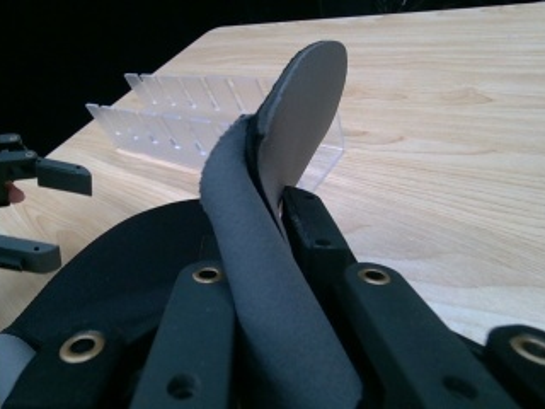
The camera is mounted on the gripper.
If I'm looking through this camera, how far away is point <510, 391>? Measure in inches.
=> 2.3 inches, roughly.
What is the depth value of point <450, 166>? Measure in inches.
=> 11.1 inches.
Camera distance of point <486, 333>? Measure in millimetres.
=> Roughly 196 millimetres from the viewpoint.
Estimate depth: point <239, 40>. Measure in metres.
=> 0.595 metres or so.
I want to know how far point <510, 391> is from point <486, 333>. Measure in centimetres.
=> Roughly 16.1 centimetres.
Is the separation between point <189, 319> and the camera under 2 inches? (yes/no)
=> no
